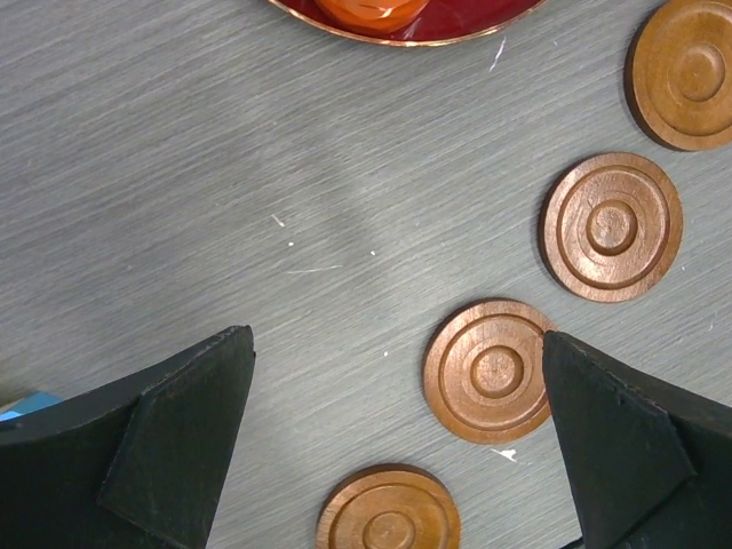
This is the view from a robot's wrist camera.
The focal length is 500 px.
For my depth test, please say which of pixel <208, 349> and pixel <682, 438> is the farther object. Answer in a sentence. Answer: Pixel <208, 349> is deeper.
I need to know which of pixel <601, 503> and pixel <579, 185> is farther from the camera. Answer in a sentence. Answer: My answer is pixel <579, 185>.
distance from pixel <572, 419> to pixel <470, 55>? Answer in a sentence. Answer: It's about 28.1 cm.
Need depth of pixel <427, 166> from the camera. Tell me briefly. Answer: Estimated at 33.9 cm.
